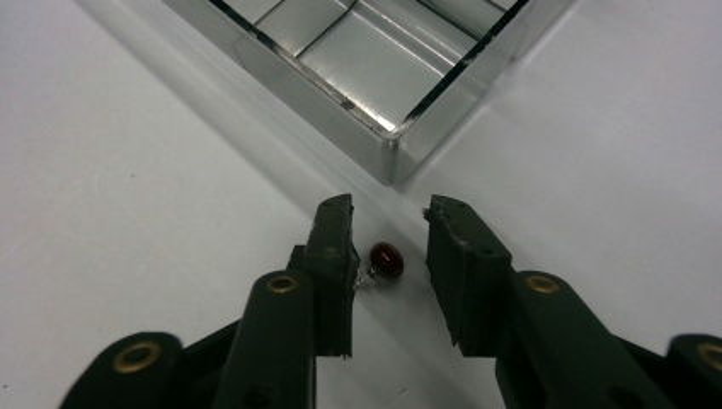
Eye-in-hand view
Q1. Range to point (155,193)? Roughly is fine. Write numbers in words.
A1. thirteen centimetres

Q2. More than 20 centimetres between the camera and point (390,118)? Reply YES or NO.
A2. NO

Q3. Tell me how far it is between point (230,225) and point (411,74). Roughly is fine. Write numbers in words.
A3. eight centimetres

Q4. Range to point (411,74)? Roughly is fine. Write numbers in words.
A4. thirteen centimetres

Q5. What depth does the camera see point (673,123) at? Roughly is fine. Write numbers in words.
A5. twelve centimetres

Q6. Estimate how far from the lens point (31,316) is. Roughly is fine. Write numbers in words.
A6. twelve centimetres

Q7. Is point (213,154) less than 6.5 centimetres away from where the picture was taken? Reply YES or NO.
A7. NO

